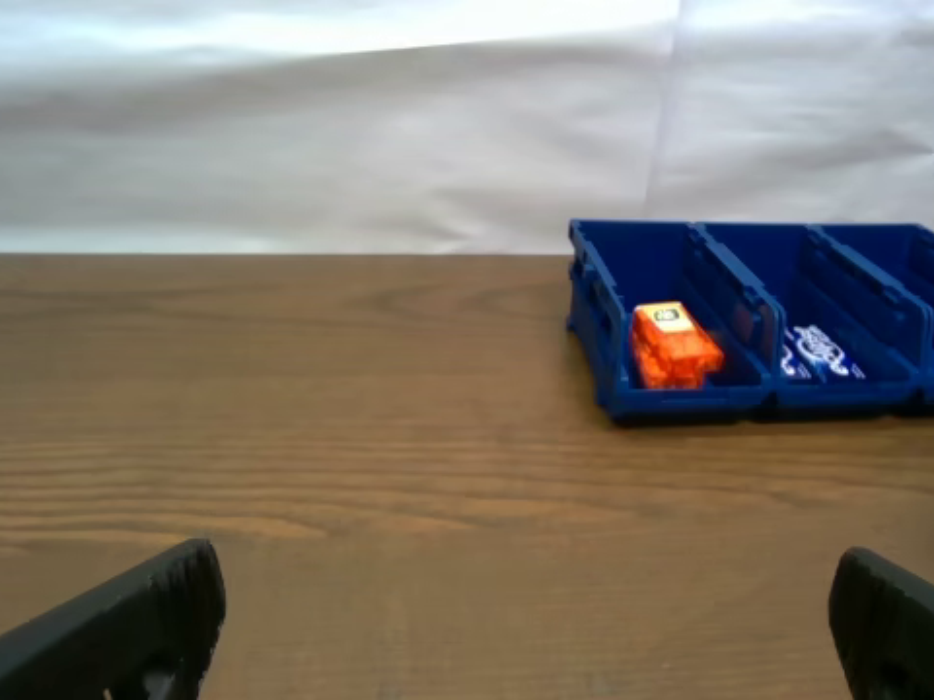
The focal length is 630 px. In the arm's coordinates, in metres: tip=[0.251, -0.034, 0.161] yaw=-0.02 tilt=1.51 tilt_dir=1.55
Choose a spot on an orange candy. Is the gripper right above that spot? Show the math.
Orange candy: pixel (676, 350)
Going straight down, the gripper lands: below the picture
Gap right in the picture ~ 0.091 m
Gap up in the picture ~ 0.285 m
Picture right, in the arm's axes = (cos(yaw), sin(yaw)) = (cos(-0.02), sin(-0.02)) = (1.000, -0.020)
Picture up, in the arm's axes = (-sin(yaw), cos(yaw)) = (0.020, 1.000)
Move = gap right * picture right + gap up * picture up = 0.091 * (1.000, -0.020) + 0.285 * (0.020, 1.000) = (0.097, 0.283) m
Target = tip + move = (0.251, -0.034) + (0.097, 0.283) = (0.348, 0.249) m
Distance to move = sqrt(0.097**2 + 0.283**2) = 0.299 m
Lined up (within 0.02 m)? 0.299 >= 0.02, so no
